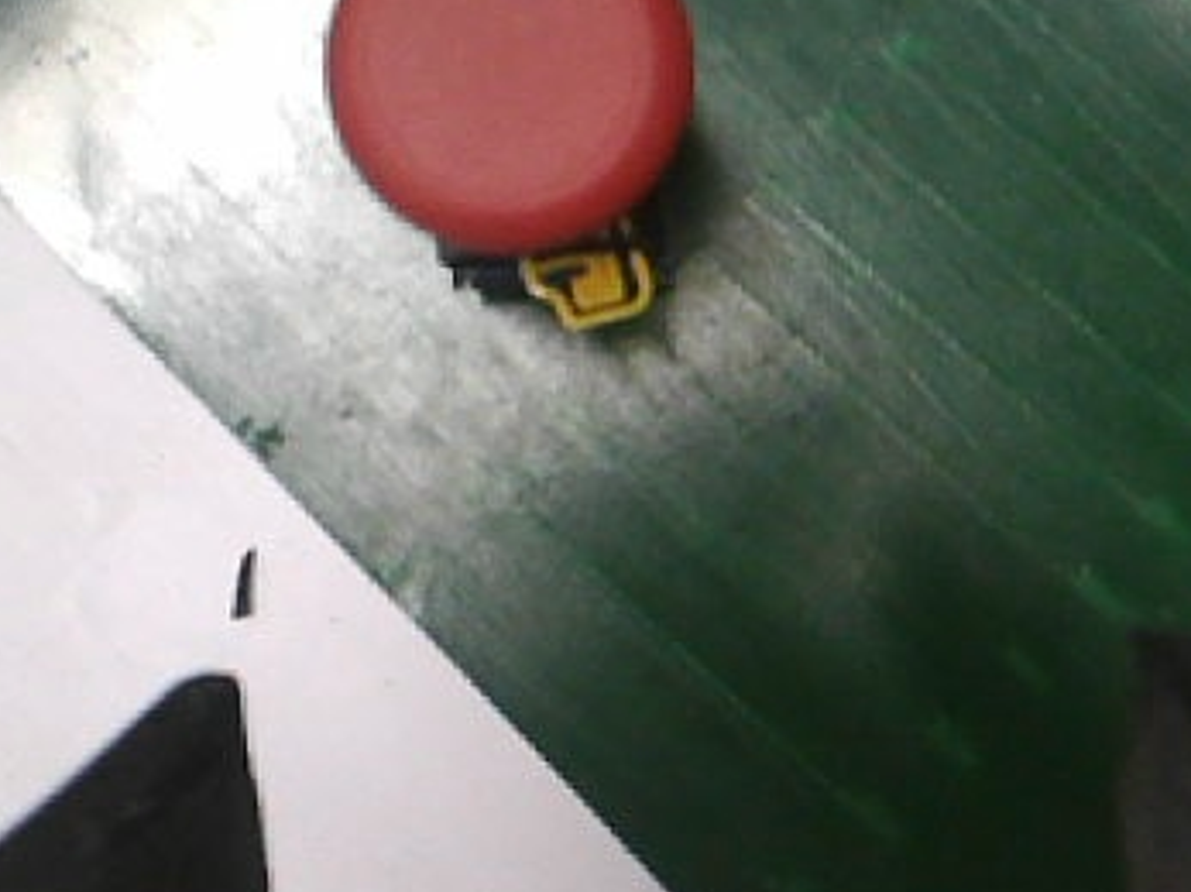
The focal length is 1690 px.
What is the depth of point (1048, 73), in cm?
24.8
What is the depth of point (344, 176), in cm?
25.0
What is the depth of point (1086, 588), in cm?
23.9
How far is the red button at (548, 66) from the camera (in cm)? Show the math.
True size: about 3.5 cm
Edge pixels: (327, 66), (691, 66)
Apparent size = 691 - 327 = 364 px
Depth = focal length * true size / apparent size = 1690 * 3.5 / 364 = 16.2 cm
